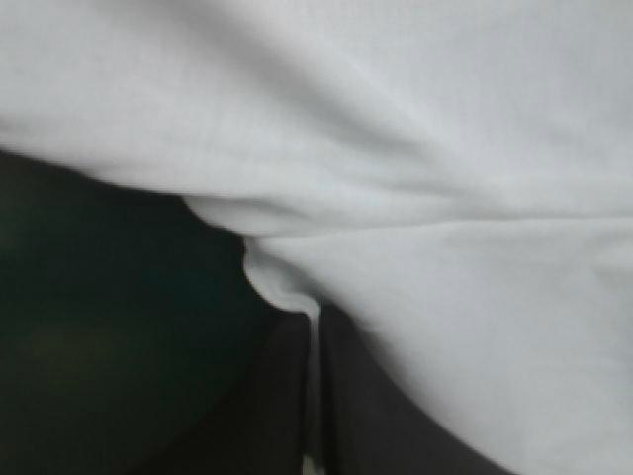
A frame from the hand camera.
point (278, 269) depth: 10.7 cm
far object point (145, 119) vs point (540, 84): Point (540, 84)
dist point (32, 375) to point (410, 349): 8.2 cm
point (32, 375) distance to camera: 10.3 cm
